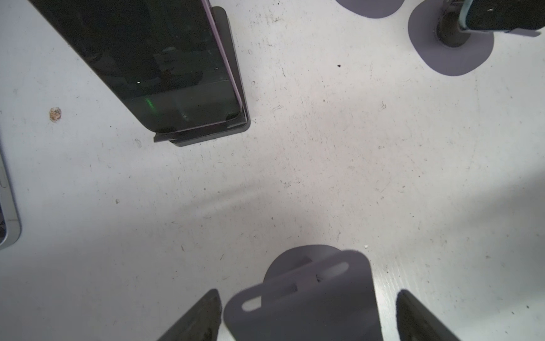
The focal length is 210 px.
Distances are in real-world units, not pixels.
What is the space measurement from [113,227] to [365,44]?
0.916ft

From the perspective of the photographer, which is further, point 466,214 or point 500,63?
point 500,63

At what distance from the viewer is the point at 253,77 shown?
0.21m

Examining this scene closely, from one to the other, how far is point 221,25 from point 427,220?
0.25 metres

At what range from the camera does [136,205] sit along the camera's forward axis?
0.20 m

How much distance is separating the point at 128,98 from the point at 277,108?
110 mm

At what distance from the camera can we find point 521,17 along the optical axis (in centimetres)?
13.5

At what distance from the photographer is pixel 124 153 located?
209 mm

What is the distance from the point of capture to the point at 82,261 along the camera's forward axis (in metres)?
0.19

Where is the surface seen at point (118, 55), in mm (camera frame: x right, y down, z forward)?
(-83, -59, 135)

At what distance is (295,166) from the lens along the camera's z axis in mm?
189

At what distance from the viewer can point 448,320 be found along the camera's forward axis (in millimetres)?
147

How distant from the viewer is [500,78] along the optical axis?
0.18 m

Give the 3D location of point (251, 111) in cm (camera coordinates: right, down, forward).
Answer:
(-1.7, -5.0, 20.4)

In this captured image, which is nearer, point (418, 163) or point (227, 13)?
point (418, 163)

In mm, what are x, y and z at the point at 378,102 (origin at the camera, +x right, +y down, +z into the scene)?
(103, -61, 192)

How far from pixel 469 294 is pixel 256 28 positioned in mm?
299

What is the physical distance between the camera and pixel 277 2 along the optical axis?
225 mm

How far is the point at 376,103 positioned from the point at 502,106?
0.12 meters

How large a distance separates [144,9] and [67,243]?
0.18 meters

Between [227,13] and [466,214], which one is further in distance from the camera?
[227,13]
